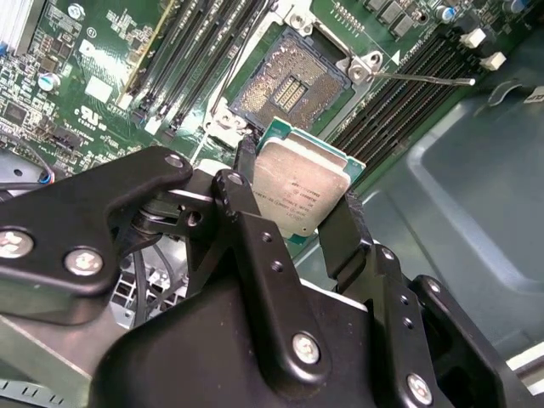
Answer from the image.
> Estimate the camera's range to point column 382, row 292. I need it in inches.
3.7 in or so.
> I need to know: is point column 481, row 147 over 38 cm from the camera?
No.
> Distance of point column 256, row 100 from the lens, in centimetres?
I'd say 20.7 cm.
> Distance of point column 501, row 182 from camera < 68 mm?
No.
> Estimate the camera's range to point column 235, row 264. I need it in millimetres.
I'd say 89 mm.
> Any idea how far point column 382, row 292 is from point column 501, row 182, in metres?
Best guess: 0.119 m.
